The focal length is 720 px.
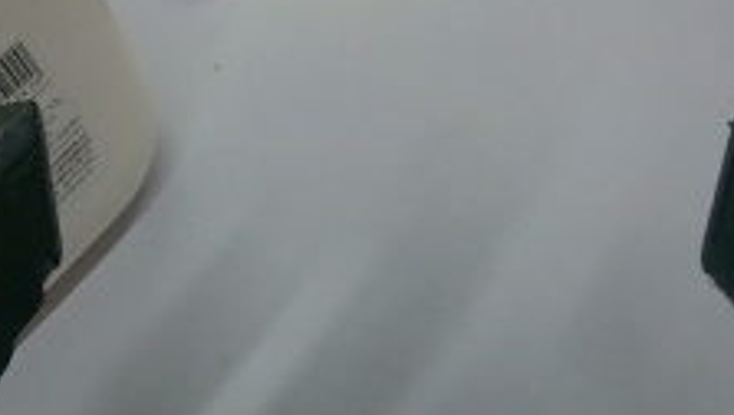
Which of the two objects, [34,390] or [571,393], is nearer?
[571,393]

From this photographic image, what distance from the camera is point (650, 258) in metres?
0.149

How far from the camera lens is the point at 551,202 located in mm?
162

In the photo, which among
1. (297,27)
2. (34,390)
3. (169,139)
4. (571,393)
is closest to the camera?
(571,393)

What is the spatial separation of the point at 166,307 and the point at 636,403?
100 millimetres

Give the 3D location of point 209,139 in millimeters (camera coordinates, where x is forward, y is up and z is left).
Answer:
(197, 19, 44)

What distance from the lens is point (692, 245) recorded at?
0.149 meters

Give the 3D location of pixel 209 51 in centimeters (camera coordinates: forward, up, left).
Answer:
(22.2, 5.0, 5.0)

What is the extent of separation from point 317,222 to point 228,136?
1.68 inches

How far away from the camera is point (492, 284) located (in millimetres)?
152

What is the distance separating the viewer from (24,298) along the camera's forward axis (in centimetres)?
8.7

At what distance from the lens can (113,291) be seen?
16.9 cm

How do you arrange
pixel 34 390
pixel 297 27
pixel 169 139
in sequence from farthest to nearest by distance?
pixel 297 27
pixel 169 139
pixel 34 390

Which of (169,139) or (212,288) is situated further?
(169,139)

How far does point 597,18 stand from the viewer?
0.197 meters

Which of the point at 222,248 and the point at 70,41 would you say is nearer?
the point at 70,41

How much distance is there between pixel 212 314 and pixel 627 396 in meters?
0.087

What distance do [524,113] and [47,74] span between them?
0.366 ft

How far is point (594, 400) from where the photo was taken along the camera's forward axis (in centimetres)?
13.4

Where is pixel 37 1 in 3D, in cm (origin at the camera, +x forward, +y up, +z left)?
(13.3, 4.0, 6.4)

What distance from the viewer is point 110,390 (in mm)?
153

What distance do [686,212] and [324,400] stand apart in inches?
3.36

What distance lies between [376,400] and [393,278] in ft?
0.090
